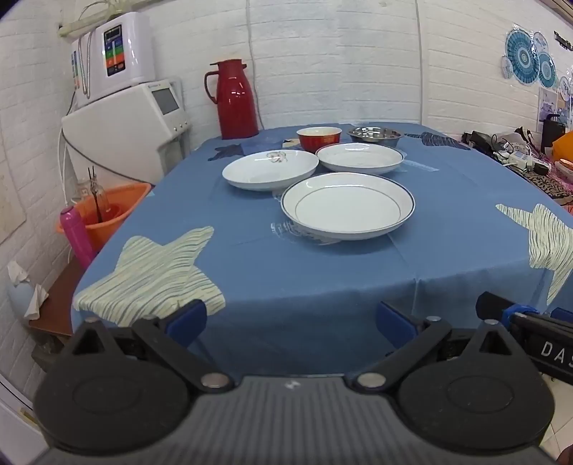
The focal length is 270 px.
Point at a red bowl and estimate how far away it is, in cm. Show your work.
Pixel: (313, 139)
Opposite edges: (299, 141), (340, 138)
Span in pixels = sqrt((340 - 299)^2 + (141 - 138)^2) = 41 px
Actual span: about 9.4 cm
Distance from the camera = focal length * actual span / span in pixels = 270 * 9.4 / 41 = 61.9 cm
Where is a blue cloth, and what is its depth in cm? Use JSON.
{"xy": [301, 297], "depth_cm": 25.3}
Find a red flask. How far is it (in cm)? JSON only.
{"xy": [235, 104], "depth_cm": 83.0}
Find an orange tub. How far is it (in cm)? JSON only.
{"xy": [128, 196], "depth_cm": 81.9}
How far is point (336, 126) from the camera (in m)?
0.940
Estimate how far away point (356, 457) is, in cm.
3.6
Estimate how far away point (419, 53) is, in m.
0.822
